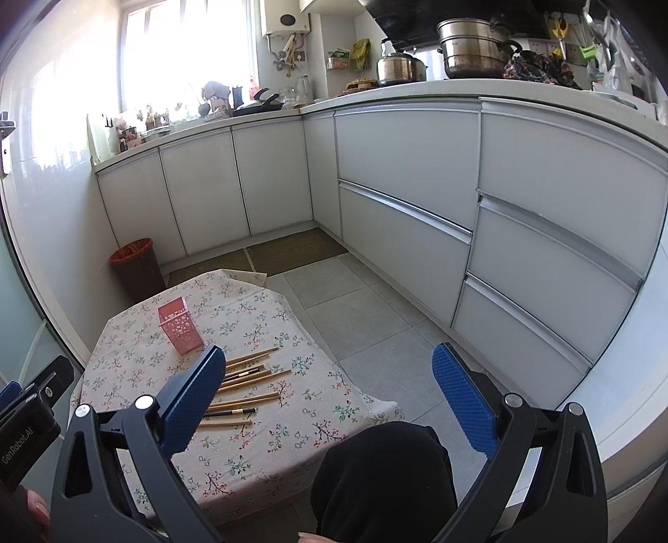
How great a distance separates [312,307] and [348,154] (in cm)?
64.9

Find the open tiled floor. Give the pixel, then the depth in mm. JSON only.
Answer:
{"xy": [355, 309], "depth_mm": 1001}

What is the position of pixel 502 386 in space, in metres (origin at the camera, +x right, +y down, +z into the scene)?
(0.528, 0.336, 0.605)

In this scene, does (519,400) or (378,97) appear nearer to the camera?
(519,400)

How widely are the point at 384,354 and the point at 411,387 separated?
0.152 m

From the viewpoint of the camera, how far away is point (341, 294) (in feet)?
3.571

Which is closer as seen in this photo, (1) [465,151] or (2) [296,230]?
(1) [465,151]

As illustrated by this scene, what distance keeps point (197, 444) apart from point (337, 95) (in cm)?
183.1

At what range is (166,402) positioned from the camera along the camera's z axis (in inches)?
2.60

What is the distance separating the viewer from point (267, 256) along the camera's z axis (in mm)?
1422

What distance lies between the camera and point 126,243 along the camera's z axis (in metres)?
1.126

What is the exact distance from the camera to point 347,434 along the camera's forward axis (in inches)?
13.81

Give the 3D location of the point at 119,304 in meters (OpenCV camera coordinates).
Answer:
(-1.069, 0.144, 0.978)

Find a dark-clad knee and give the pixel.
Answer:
[383,472]

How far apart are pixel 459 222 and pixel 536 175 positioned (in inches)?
10.47

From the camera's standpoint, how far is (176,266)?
135.5 cm

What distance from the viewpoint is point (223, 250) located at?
4.792 feet

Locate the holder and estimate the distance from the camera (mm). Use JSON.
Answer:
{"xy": [180, 326], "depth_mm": 480}

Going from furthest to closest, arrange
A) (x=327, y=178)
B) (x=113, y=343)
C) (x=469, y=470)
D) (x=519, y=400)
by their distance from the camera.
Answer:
(x=327, y=178) > (x=113, y=343) > (x=469, y=470) > (x=519, y=400)

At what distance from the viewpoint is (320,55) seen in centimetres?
129.5

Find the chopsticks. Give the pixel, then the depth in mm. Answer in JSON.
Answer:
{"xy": [244, 382], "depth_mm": 439}
